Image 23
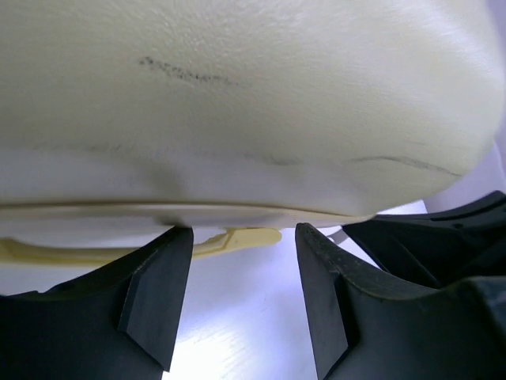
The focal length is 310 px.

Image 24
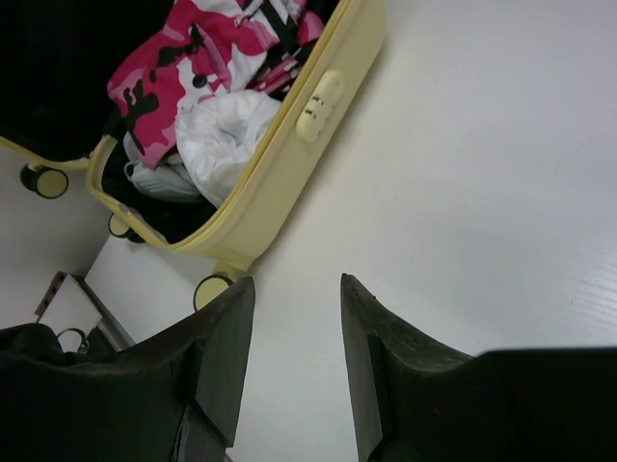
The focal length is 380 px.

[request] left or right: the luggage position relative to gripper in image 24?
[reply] Left
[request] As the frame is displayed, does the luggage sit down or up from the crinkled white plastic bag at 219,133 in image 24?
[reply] Down
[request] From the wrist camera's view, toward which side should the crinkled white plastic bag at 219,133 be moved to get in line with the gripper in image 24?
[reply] Right
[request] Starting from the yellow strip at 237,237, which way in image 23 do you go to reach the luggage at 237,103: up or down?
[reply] Up
